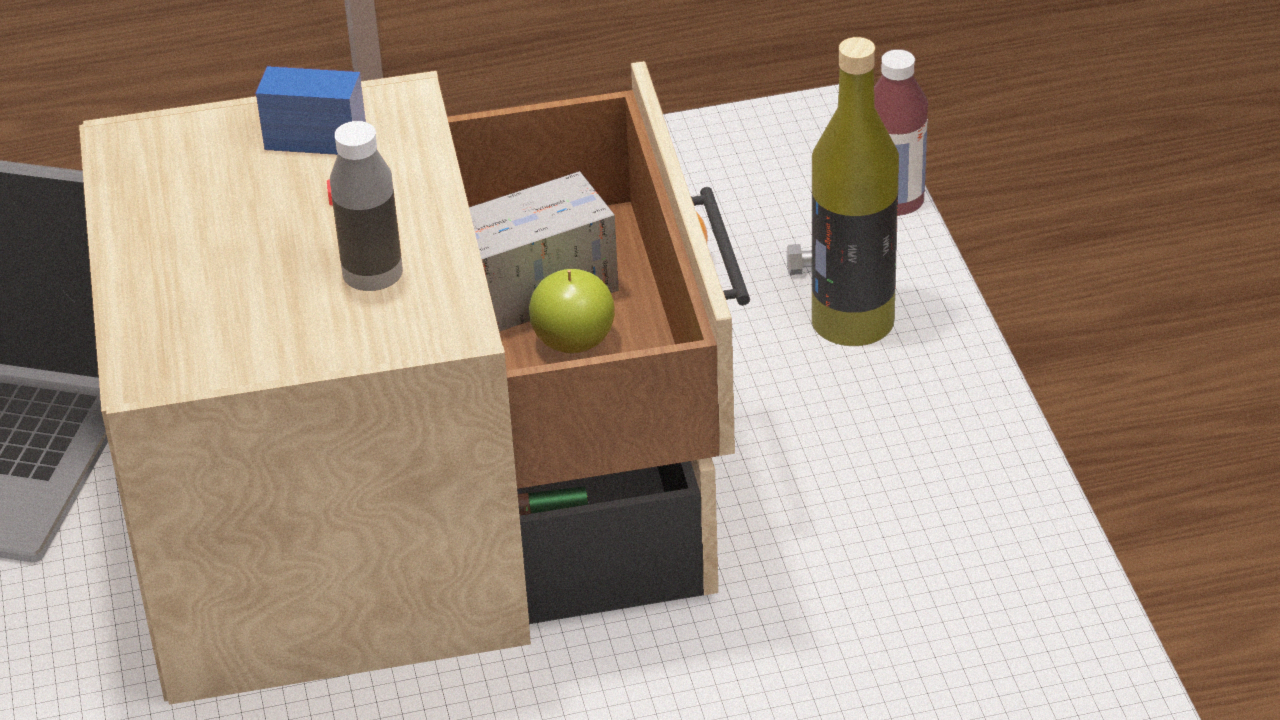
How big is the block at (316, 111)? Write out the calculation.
Real size ≈ 8.4 cm
Opposite edges: (258, 108), (364, 114)
Size in pixels = √((364 − 258)² + (114 − 108)²) = 106 px
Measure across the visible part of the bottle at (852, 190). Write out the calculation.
Real size ≈ 7.4 cm
Opposite edges: (812, 190), (897, 192)
Size in pixels = √((897 − 812)² + (192 − 190)²) = 85 px
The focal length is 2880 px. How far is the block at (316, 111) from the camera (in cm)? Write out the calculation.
Depth = focal length × real size ÷ size in pixels = 2880 × 8.4 ÷ 106 = 228.2 cm
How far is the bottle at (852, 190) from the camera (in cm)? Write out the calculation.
Depth = focal length × real size ÷ size in pixels = 2880 × 7.4 ÷ 85 = 250.7 cm
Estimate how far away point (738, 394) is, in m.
2.560
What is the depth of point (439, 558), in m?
2.258
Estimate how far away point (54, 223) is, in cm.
255.6
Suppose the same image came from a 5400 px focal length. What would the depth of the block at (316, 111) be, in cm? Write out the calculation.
Depth = focal length × real size ÷ size in pixels = 5400 × 8.4 ÷ 106 = 427.9 cm
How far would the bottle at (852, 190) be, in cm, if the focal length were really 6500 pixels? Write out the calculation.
Depth = focal length × real size ÷ size in pixels = 6500 × 7.4 ÷ 85 = 565.9 cm
